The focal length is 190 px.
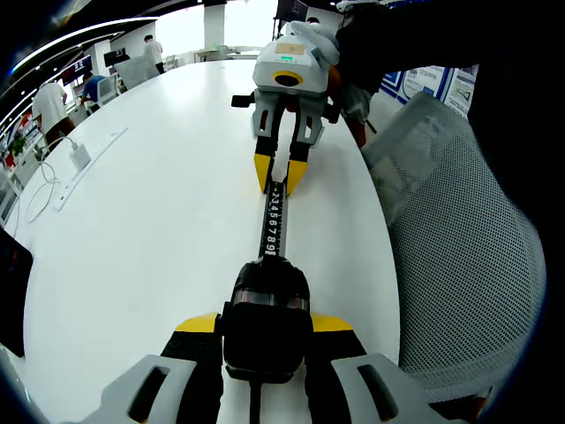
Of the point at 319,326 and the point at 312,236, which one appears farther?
the point at 312,236

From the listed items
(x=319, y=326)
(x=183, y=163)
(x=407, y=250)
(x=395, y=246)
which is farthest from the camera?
(x=183, y=163)

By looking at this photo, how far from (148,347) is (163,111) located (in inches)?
21.78

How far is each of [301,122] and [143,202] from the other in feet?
0.762

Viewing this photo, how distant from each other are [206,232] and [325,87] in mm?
202

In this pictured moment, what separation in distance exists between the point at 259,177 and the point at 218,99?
402 millimetres

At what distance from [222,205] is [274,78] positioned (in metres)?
0.156

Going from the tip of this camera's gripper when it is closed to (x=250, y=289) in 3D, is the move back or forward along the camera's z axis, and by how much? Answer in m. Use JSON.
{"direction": "back", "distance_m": 0.031}

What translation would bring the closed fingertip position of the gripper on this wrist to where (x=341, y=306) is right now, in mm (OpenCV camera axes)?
(66, 24, 51)

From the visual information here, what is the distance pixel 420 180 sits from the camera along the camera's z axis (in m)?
0.220

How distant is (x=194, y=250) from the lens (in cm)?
18.7

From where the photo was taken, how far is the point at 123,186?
0.230 m

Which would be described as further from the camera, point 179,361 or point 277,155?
point 277,155

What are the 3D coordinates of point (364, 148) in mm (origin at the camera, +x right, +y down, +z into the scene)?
(194, -159, 340)

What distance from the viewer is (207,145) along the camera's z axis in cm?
29.6

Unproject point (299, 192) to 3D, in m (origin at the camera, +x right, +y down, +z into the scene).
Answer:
(0.037, -0.043, 0.247)

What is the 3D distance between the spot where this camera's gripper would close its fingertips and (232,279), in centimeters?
7.2

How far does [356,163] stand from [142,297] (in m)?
0.375

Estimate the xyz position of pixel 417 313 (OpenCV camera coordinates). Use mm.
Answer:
(178, 110, 159)

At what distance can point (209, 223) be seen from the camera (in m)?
0.208

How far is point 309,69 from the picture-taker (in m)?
0.119

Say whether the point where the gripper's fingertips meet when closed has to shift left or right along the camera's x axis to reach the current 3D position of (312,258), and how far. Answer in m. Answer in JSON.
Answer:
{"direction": "right", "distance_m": 0.039}

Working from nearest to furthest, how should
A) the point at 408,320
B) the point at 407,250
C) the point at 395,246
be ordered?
the point at 408,320 → the point at 407,250 → the point at 395,246

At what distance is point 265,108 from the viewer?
194mm

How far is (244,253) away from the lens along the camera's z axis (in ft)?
0.626

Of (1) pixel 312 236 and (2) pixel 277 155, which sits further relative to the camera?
(2) pixel 277 155

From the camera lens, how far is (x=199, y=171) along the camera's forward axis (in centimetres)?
25.5
